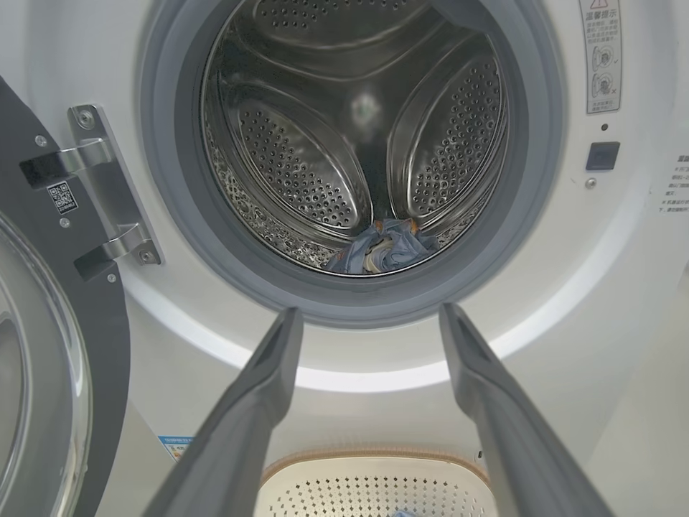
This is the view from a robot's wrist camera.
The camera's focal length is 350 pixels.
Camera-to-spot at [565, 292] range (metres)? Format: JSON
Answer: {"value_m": 0.336}
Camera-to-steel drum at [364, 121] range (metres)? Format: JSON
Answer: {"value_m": 0.597}
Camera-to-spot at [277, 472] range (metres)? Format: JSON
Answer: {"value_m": 0.422}
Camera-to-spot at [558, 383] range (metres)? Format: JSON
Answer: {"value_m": 0.377}
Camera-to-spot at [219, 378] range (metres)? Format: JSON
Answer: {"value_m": 0.403}
